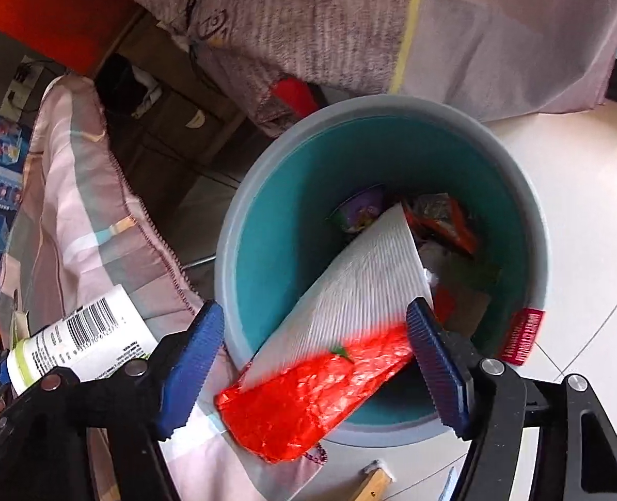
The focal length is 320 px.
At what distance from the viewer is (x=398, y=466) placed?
0.527 metres

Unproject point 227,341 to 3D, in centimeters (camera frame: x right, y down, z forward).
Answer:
(-6.1, 7.0, 22.9)

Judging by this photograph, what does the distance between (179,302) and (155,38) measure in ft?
1.652

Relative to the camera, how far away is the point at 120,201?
272mm

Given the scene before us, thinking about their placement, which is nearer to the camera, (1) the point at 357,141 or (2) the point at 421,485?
(1) the point at 357,141

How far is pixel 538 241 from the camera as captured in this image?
136 millimetres

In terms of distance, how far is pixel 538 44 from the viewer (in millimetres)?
210

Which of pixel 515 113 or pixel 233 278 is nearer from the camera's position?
pixel 233 278

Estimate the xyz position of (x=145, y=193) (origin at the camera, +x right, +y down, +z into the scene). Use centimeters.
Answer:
(-39.1, -12.9, 67.8)

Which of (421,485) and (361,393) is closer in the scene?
(361,393)

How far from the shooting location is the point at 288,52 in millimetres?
214

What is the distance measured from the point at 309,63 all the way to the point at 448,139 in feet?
0.404

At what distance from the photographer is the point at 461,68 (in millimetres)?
259

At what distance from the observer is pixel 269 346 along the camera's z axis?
0.719ft

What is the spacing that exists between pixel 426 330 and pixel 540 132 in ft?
2.126

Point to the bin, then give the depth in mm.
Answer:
[238,212], 250 mm

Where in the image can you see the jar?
(88, 336)

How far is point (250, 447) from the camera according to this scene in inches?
6.57

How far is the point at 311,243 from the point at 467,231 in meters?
0.158

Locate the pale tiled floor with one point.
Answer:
[604, 253]
